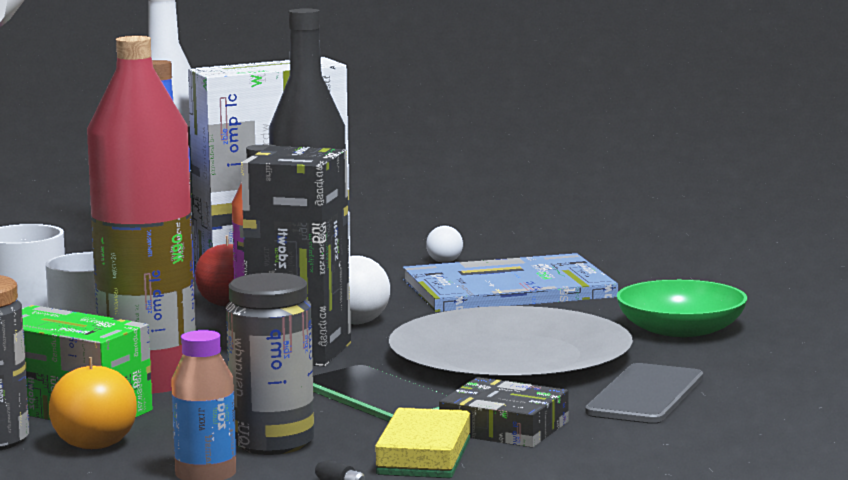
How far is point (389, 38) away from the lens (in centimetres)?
399.1

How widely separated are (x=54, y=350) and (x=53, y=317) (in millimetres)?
55

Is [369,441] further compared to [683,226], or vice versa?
[683,226]

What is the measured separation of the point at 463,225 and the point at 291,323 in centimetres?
81.6

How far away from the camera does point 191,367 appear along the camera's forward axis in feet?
5.713

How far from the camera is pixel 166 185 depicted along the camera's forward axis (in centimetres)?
194.5

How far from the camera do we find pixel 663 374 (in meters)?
1.990

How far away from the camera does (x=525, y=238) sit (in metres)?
2.524

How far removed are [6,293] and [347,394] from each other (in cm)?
31.7

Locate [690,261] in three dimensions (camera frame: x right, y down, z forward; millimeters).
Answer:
(288, 23, 2413)

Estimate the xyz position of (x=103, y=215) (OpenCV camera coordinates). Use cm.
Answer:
(-28.1, -2.1, 195.2)

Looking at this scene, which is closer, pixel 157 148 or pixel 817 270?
pixel 157 148

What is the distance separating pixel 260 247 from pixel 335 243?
7.1cm

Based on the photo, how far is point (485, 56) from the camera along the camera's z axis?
3781mm

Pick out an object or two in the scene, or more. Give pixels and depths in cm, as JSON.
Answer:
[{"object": "book", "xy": [509, 282], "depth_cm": 228.3}, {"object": "jar", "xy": [271, 362], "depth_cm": 179.3}]

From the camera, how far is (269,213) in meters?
2.032

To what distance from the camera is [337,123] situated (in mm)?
2189

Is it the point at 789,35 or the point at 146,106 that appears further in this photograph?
the point at 789,35
